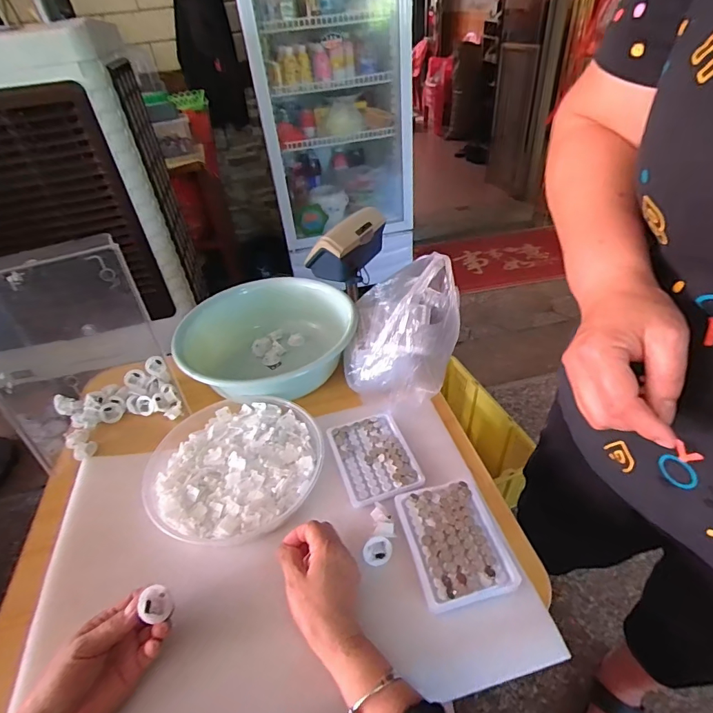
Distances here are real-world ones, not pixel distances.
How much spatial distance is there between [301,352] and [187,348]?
0.676ft

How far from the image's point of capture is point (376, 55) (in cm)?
162.9

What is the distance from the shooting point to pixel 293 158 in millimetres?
1928

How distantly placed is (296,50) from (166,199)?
81.8 cm

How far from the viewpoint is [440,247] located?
265.0 cm

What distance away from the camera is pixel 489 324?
6.605ft

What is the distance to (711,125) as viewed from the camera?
26.0 cm

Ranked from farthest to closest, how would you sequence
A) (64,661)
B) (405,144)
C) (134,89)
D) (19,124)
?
(405,144)
(134,89)
(19,124)
(64,661)

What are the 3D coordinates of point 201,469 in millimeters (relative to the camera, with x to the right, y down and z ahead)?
(-207, 151, 570)

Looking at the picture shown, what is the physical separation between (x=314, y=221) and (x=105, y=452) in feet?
4.65

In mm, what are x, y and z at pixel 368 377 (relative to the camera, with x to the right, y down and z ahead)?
(17, 29, 591)

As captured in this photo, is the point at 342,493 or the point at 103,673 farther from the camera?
the point at 342,493

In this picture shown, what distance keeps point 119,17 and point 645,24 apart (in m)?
2.02

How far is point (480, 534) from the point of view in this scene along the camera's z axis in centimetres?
47.8

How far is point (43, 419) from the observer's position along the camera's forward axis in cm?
68.8

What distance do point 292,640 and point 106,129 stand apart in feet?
3.76

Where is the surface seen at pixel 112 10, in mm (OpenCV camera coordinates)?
(-905, -1280, 1588)

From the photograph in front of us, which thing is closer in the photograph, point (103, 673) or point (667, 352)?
point (667, 352)

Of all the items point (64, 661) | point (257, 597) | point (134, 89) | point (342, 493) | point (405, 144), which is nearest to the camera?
point (64, 661)

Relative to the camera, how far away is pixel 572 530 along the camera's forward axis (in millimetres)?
684

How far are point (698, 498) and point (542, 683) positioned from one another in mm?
909

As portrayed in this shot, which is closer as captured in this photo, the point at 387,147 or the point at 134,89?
the point at 134,89

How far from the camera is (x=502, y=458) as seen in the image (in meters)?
1.31
